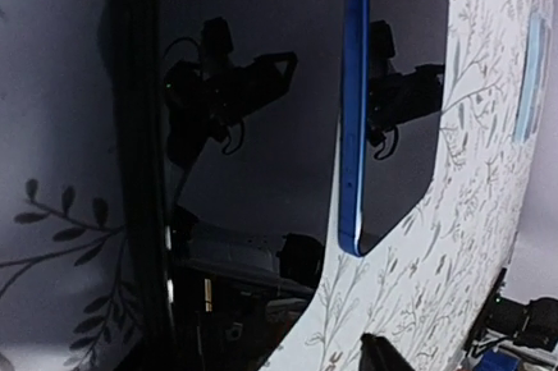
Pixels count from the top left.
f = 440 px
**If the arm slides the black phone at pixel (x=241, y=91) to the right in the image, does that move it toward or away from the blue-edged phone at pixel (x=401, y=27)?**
Toward.

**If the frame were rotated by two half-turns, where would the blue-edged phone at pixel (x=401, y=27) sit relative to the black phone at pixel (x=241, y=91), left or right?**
Right.

